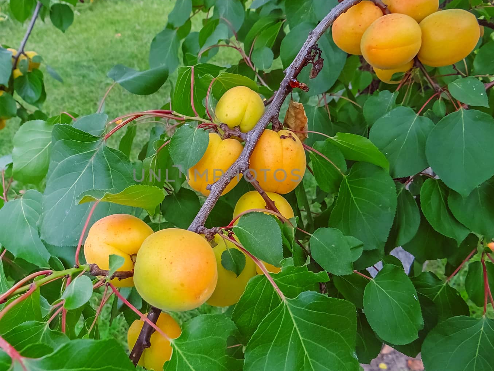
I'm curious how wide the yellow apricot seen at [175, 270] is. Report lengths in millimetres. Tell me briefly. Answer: It's about 44 millimeters across.
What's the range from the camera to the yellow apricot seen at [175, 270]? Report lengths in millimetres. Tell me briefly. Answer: Approximately 269 millimeters.
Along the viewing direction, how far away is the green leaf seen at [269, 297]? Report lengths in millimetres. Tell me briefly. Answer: Its depth is about 289 millimeters.
